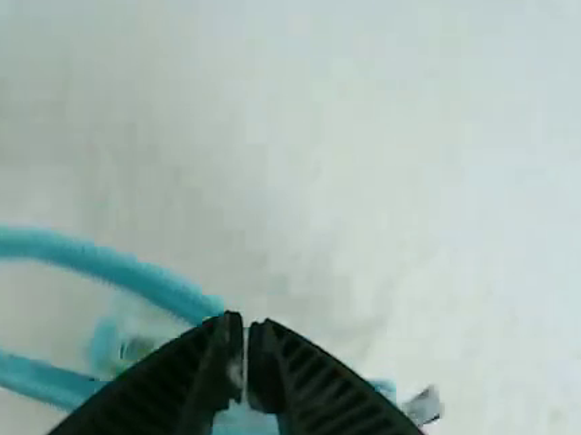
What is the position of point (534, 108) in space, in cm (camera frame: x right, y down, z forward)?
(18.7, -8.3, 47.7)

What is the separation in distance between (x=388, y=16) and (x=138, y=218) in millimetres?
255

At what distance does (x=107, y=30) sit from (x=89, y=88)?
52 mm

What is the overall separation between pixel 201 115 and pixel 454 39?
0.687 feet

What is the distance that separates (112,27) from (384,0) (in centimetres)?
21.7

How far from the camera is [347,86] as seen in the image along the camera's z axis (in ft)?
1.560

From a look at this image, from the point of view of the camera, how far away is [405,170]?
0.454m

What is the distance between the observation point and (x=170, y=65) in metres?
0.474

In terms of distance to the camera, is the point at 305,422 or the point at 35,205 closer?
the point at 305,422

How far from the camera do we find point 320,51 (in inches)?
19.08

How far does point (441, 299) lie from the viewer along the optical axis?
42.0 centimetres

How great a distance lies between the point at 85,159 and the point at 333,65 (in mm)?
201

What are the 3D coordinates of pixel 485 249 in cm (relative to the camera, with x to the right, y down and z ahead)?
(13.9, 2.3, 43.5)

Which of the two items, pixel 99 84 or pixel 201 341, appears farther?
pixel 99 84

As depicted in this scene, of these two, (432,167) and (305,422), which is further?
(432,167)

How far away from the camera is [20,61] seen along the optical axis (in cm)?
46.8

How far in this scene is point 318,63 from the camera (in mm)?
481

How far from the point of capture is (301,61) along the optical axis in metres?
0.481

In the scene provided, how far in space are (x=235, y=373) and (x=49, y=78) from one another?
1.317ft

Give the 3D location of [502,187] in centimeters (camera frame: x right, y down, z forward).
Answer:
(15.6, -2.2, 45.3)

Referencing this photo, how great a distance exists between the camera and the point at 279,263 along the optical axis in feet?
1.390
